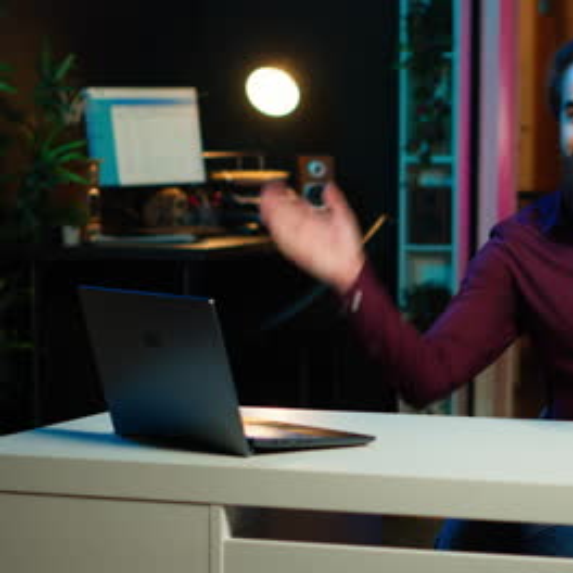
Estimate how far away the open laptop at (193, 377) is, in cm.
306.7
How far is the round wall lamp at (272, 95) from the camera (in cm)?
703.4
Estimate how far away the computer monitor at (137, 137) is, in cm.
627.1
